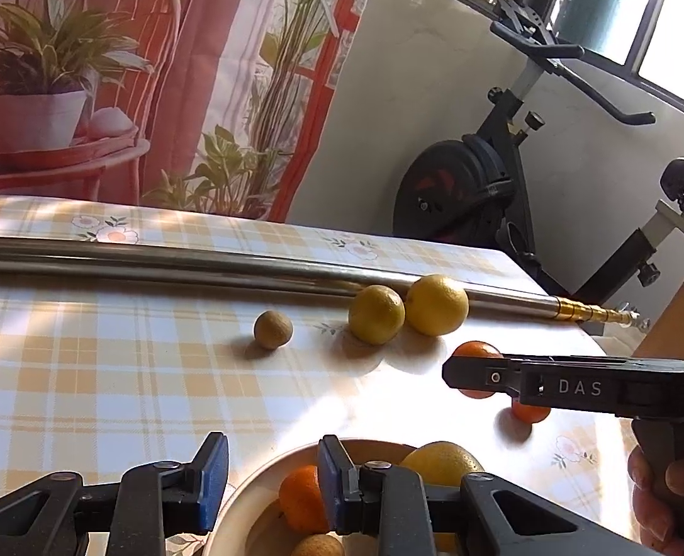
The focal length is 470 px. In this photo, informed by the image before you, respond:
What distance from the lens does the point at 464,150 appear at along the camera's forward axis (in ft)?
4.467

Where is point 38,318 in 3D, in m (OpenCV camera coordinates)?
(-0.202, 0.023, 0.268)

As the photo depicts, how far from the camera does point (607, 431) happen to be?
0.419 m

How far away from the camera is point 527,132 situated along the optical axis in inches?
46.78

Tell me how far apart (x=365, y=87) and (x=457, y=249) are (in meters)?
0.956

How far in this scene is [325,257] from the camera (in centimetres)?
49.0

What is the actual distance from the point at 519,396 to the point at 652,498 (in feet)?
0.322

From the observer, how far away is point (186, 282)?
0.352 m

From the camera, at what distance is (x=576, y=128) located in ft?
4.297

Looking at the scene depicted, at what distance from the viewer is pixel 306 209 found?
159.3 cm

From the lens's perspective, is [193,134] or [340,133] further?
[340,133]

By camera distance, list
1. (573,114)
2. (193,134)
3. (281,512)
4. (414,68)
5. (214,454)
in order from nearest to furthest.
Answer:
(214,454) < (281,512) < (193,134) < (573,114) < (414,68)

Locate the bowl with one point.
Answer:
(241, 493)

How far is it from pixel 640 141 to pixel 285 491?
136.8cm

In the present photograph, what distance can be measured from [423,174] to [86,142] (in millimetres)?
1123

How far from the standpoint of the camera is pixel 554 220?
1.364 m

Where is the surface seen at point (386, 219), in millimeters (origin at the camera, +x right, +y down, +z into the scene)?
(166, -219, 1752)

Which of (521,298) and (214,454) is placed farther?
(521,298)
